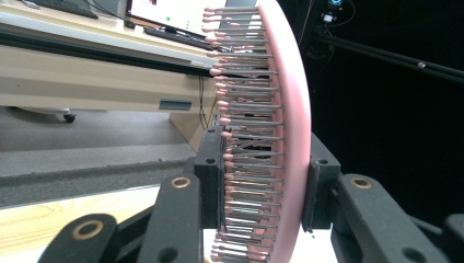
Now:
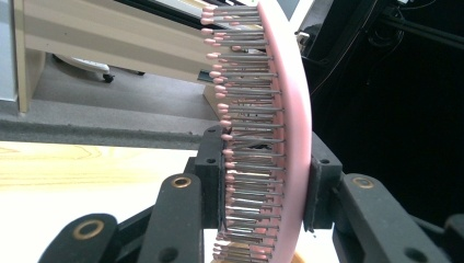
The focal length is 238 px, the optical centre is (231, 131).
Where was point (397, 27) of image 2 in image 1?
[328, 42]
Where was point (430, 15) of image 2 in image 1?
[350, 31]
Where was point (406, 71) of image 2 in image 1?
[341, 78]
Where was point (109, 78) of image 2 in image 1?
[71, 118]
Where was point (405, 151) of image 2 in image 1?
[352, 148]
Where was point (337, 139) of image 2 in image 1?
hidden
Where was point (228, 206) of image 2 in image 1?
moved
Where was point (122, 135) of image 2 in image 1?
[90, 174]
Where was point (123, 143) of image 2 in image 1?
[92, 181]
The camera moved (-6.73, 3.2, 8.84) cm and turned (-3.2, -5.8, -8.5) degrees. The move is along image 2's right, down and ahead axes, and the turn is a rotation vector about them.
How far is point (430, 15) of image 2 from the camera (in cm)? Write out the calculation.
In image 1: (350, 31)
Lens distortion: small
Without the rotation = (350, 31) rotated by (3.2, 5.8, 8.5) degrees = (401, 31)
Parallax in x = 401 - 430 = -29 px
Pixels from centre = 401 - 231 = 170 px
Depth = (focal length × move right - pixels from centre × move ahead) / parallax = (238 × (-6.73) - 170 × 8.84) / (-29) = (-1601.74 - 1502.8) / (-29) = -3104.54 / (-29) = 107.1 cm
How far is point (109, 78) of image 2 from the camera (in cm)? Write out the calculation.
In image 1: (71, 118)
Lens distortion: small
Without the rotation = (71, 118) rotated by (3.2, 5.8, 8.5) degrees = (107, 85)
Parallax in y = 85 - 78 = 7 px, too small to triangulate
Depth ≈ 162.4 cm
